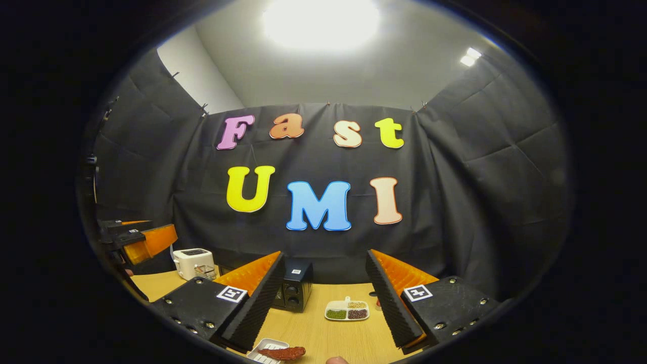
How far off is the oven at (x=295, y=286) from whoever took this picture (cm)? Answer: 42.0cm
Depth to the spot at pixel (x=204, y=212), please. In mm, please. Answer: 840mm
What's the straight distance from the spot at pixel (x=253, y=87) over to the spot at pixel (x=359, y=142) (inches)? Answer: 81.5in
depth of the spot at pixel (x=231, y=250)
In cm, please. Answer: 78.4cm
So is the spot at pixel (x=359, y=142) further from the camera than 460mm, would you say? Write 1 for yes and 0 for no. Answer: 1
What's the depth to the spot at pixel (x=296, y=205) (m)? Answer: 0.859m
